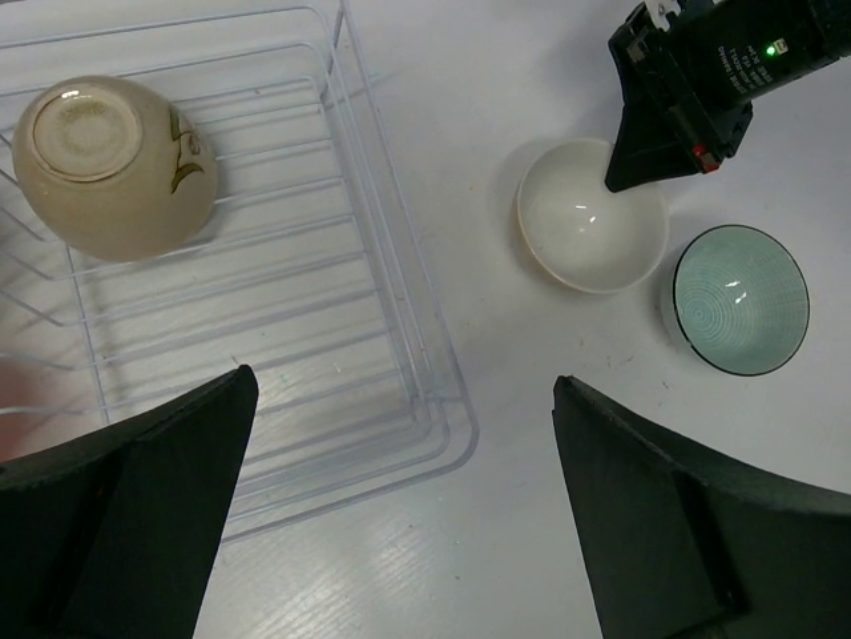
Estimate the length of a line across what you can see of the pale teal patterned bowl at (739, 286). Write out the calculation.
True size ~ 11.0 cm
Opposite edges: (741, 226), (741, 374)
Size in the image = 374 - 226 = 148 px
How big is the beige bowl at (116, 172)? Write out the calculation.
True size ~ 10.2 cm
Opposite edges: (52, 229), (173, 108)
Size in the image = sqrt((173 - 52)**2 + (229 - 108)**2) = 171 px
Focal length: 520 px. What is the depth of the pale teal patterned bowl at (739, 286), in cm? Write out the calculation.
Distance from the camera = focal length * true size / size in the image = 520 * 11.0 / 148 = 38.6 cm
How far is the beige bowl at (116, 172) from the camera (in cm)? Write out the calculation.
Distance from the camera = focal length * true size / size in the image = 520 * 10.2 / 171 = 31.0 cm
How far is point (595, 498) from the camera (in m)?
0.113
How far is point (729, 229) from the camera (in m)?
0.385
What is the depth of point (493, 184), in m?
0.419
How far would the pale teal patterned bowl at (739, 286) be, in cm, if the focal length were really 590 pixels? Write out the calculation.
Distance from the camera = focal length * true size / size in the image = 590 * 11.0 / 148 = 43.9 cm
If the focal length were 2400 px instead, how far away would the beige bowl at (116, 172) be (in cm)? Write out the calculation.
Distance from the camera = focal length * true size / size in the image = 2400 * 10.2 / 171 = 143.2 cm
